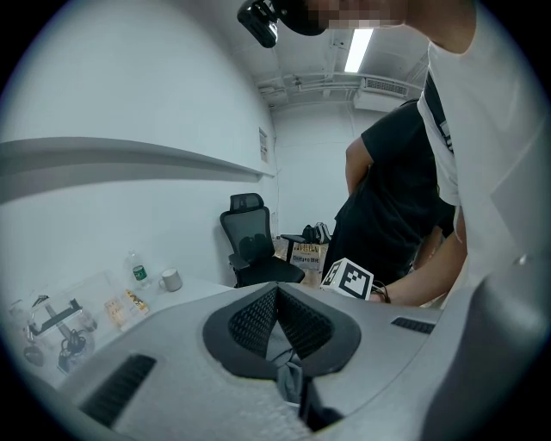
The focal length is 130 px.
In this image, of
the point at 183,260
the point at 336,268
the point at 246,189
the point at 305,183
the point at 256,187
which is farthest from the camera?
the point at 305,183

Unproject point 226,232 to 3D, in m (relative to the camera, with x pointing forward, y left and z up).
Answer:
(1.212, 0.456, -0.127)

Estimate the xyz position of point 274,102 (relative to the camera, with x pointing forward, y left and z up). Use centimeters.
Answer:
(217.1, 0.1, 239.5)

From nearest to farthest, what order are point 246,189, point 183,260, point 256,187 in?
point 183,260, point 246,189, point 256,187

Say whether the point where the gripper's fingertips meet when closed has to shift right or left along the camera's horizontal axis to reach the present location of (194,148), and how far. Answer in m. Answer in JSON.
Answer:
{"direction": "left", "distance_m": 0.548}

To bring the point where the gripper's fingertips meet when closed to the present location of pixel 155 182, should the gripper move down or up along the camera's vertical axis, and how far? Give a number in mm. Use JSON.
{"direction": "up", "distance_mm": 276}

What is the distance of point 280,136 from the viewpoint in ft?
8.336

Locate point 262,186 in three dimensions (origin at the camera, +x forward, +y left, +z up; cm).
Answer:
(221.1, 21.0, 56.2)

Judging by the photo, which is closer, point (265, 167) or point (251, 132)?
point (251, 132)

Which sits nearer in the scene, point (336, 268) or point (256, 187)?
point (336, 268)

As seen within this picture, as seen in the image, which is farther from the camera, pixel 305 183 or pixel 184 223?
pixel 305 183

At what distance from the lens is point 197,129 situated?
74.2cm

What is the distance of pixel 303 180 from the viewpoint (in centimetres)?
261.9

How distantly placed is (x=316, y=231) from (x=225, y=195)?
5.802ft

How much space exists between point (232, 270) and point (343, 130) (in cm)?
319.0

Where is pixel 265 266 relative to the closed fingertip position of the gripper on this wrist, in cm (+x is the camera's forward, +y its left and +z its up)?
(114.1, 9.4, -42.1)

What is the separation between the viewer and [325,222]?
2.674 m

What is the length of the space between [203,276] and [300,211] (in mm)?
2224

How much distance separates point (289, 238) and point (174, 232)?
94.5cm

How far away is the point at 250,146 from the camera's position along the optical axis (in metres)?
1.577

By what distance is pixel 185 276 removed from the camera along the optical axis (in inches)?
25.00

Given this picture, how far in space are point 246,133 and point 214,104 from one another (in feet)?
2.007

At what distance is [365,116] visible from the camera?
2026mm

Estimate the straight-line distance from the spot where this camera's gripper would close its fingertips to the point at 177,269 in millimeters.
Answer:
977

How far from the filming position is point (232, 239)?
1226 millimetres

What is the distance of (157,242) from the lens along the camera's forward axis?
0.628 metres

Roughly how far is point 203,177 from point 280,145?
6.943ft
